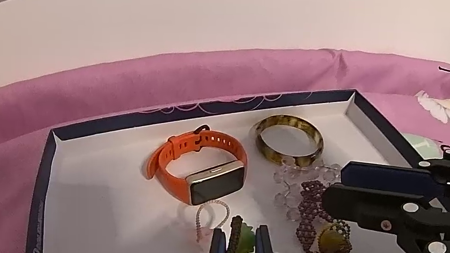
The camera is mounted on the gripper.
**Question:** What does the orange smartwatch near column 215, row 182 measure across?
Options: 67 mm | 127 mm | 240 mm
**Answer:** 67 mm

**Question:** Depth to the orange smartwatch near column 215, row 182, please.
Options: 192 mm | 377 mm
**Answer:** 192 mm

